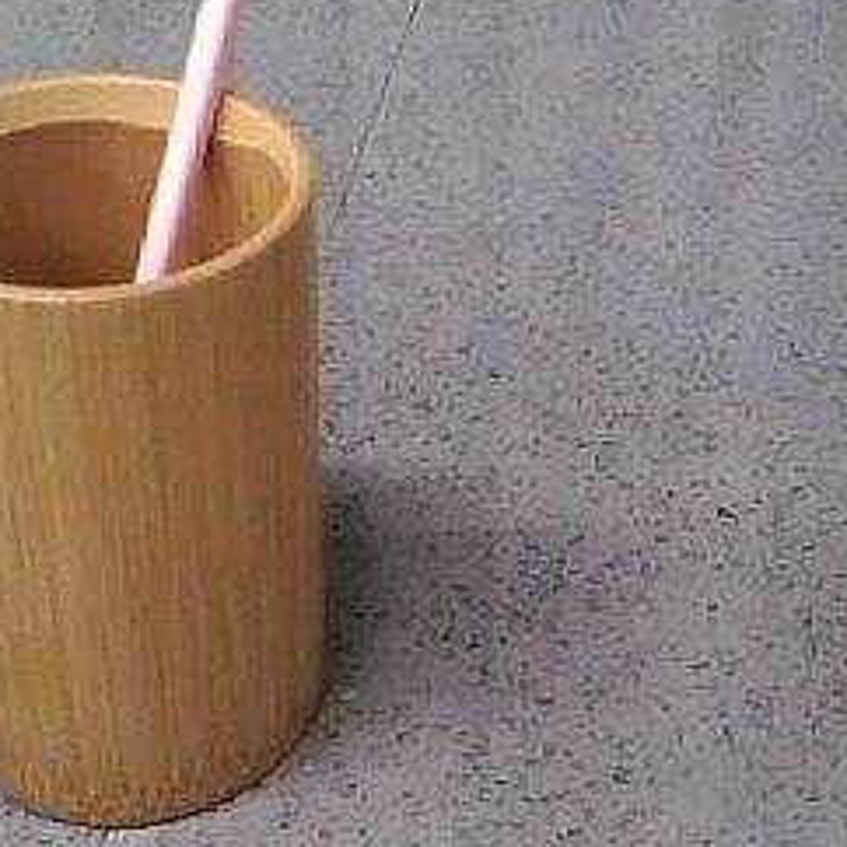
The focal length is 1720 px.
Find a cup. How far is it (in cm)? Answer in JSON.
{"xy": [110, 435], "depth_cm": 29.7}
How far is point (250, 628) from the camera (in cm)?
33.6
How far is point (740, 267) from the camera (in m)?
0.523
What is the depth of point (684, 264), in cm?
52.5
